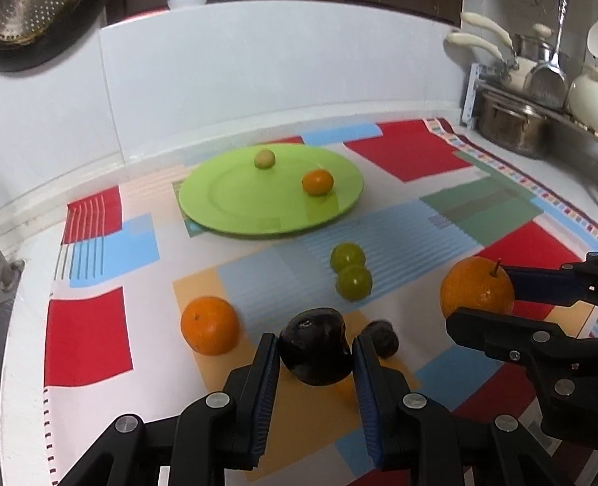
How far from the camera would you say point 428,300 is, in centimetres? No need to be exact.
24
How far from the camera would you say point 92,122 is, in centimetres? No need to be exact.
33
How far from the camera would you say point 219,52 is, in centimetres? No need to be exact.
36
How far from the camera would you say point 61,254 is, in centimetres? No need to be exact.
28
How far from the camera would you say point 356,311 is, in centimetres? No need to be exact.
23
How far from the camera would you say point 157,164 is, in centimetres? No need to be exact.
40
